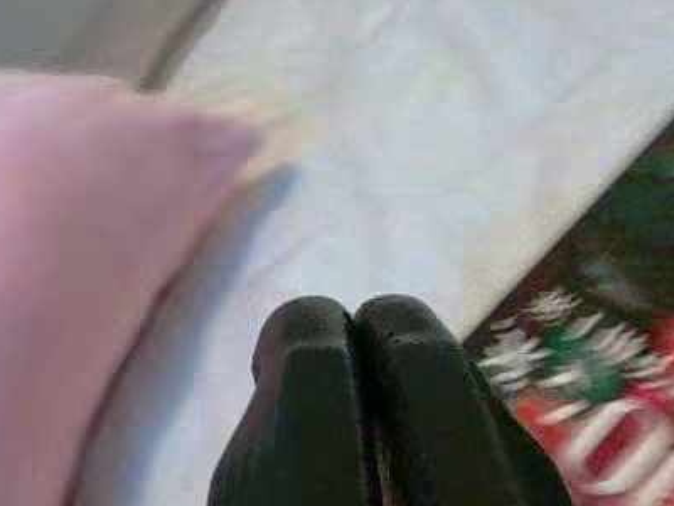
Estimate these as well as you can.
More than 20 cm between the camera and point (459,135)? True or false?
True
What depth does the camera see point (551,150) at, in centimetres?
Approximately 24.7 cm
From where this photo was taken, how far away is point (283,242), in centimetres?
Approximately 29.7 cm
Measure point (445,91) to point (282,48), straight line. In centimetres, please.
Approximately 15.5 cm
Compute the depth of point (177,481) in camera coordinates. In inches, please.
Approximately 9.5 in
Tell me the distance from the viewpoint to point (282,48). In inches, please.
Approximately 16.7 in
